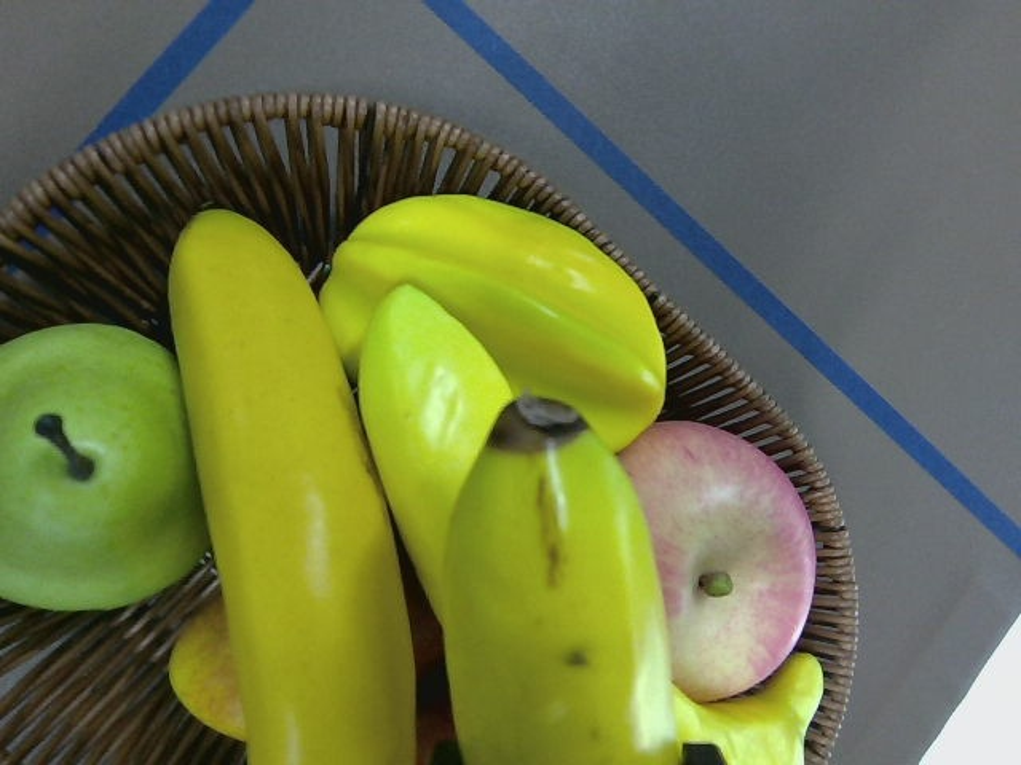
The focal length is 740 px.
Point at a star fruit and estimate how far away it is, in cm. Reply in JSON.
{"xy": [496, 303], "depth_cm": 19.6}
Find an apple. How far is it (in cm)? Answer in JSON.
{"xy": [725, 557], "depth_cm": 20.5}
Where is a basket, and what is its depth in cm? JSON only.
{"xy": [399, 134], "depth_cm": 21.9}
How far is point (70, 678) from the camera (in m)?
0.222
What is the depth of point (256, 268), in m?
0.191
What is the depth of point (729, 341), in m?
0.286
